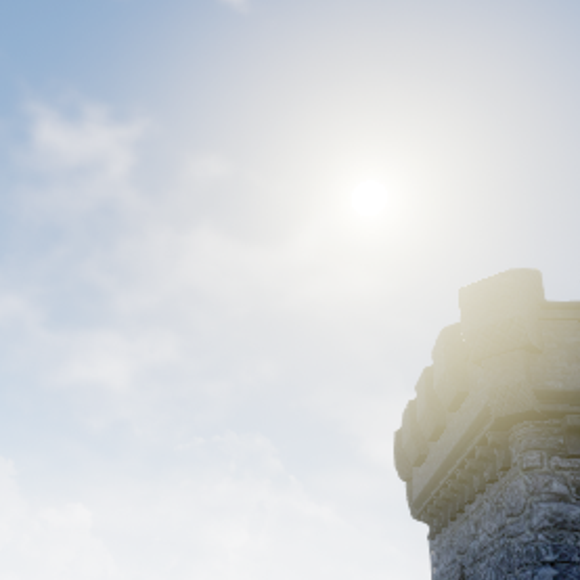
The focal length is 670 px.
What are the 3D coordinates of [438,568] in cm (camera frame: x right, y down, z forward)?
(443, 889, 2161)

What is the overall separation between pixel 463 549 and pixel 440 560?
9.39 feet

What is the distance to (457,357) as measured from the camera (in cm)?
1788

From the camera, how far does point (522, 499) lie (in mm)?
14688

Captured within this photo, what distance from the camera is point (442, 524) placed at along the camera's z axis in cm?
2064

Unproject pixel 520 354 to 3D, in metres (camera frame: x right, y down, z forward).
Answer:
(4.64, 1.50, 15.24)

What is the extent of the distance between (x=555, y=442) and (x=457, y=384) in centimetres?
303

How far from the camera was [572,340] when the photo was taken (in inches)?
616

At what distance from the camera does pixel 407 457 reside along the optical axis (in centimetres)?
2446

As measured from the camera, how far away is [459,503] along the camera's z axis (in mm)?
19014

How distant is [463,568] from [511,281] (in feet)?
27.0

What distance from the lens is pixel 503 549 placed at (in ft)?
51.3

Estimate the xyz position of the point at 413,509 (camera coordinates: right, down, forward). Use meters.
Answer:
(3.99, 7.72, 23.69)

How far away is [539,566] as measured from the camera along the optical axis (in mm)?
13779

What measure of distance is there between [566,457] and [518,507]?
4.67 feet

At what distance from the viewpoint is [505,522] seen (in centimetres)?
1563
